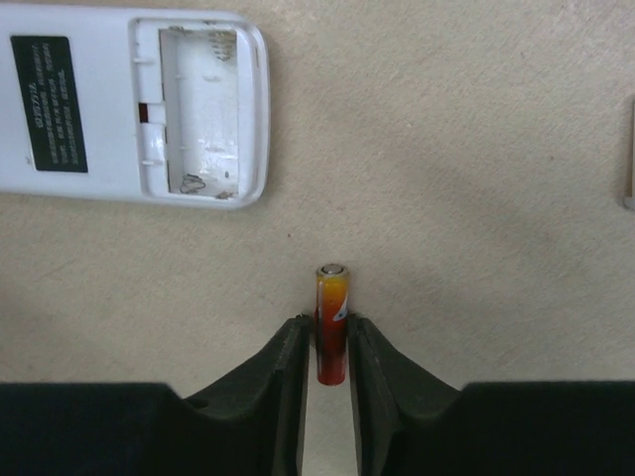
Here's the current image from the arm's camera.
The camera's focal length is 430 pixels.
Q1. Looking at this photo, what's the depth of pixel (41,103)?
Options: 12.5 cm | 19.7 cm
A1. 12.5 cm

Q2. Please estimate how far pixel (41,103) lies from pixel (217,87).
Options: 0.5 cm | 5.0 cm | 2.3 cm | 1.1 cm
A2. 5.0 cm

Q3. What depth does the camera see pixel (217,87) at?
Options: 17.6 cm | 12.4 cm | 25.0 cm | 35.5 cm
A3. 12.4 cm

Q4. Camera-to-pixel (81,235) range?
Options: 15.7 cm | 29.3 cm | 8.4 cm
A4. 15.7 cm

